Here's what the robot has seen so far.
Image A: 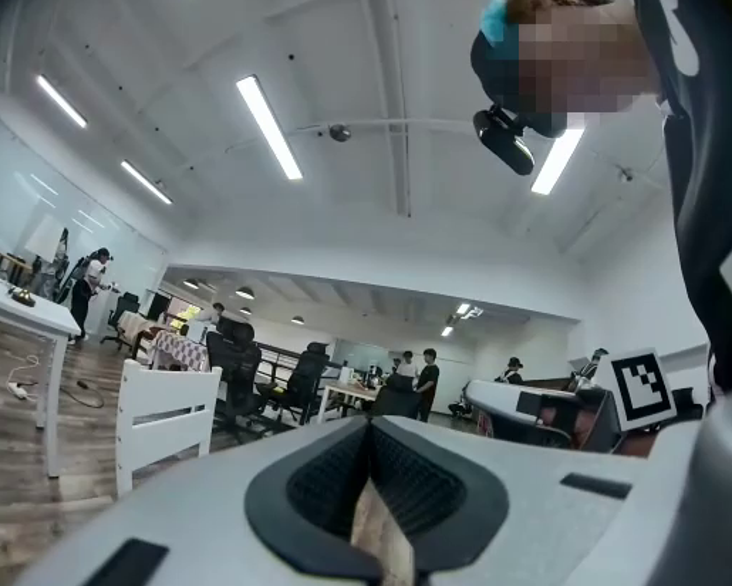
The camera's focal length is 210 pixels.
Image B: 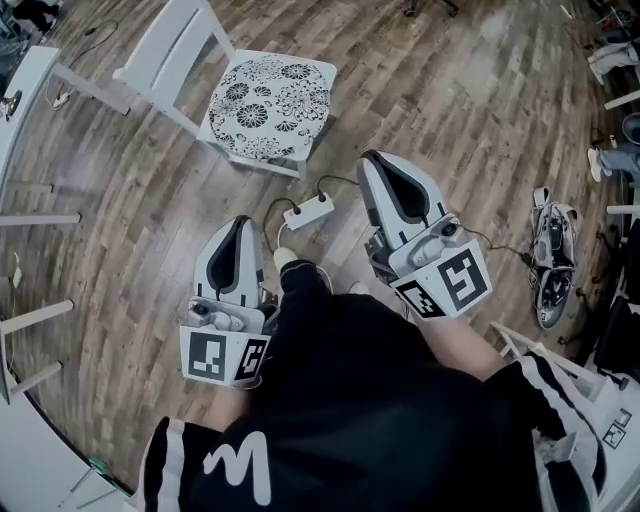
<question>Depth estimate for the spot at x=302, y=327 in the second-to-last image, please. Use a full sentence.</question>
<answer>The depth at the spot at x=302, y=327 in the second-to-last image is 19.1 feet.</answer>
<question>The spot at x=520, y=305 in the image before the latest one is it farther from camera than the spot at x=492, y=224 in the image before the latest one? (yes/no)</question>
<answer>No</answer>
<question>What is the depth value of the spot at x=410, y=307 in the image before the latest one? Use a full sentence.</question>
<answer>From the look of it, the spot at x=410, y=307 in the image before the latest one is 17.5 feet from the camera.</answer>
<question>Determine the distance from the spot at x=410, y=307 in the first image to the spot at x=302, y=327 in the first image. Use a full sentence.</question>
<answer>Measured in 3D, the distance from the spot at x=410, y=307 in the first image to the spot at x=302, y=327 in the first image is 9.9 feet.</answer>
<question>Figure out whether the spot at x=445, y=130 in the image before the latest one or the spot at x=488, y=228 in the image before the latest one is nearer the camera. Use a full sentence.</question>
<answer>In the comparison between the spot at x=488, y=228 in the image before the latest one and the spot at x=445, y=130 in the image before the latest one, the closer to the camera is the spot at x=445, y=130 in the image before the latest one.</answer>
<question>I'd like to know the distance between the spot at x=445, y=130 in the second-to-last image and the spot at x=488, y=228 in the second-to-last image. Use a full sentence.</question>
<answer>The spot at x=445, y=130 in the second-to-last image and the spot at x=488, y=228 in the second-to-last image are 5.3 feet apart.</answer>
